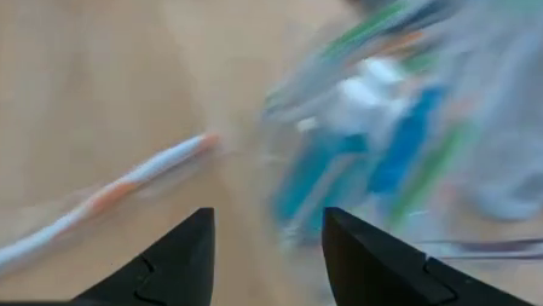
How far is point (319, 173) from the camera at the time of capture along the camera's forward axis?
0.684ft

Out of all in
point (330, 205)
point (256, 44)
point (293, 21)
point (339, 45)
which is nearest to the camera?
point (330, 205)

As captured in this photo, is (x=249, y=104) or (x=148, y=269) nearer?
(x=148, y=269)

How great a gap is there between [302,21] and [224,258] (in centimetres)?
34.5

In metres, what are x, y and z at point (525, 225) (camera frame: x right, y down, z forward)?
(0.206, 0.059, 0.341)

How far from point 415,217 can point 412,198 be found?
0.010 m

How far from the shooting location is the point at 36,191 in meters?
0.198

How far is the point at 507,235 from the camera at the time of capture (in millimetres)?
323

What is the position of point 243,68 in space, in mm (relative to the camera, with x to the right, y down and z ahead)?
(-26, -77, 357)

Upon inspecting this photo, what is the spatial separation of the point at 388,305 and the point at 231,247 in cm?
15.7

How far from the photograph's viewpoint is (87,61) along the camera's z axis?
286mm

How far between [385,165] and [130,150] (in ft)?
0.503

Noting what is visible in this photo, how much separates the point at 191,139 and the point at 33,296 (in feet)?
0.412

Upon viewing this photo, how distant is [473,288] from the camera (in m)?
0.066

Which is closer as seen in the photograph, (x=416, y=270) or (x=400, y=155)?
(x=416, y=270)

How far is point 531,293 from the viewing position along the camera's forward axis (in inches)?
11.28

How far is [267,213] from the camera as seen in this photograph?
0.249 meters

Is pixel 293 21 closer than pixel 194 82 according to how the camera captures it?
No

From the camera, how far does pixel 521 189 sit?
12.01 inches

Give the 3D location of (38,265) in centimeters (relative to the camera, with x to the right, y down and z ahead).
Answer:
(-11.0, 5.3, 17.3)

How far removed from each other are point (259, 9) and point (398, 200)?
0.350m

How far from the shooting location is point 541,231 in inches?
13.53

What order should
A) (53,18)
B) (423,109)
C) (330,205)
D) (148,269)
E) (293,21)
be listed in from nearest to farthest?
(148,269) < (423,109) < (330,205) < (53,18) < (293,21)
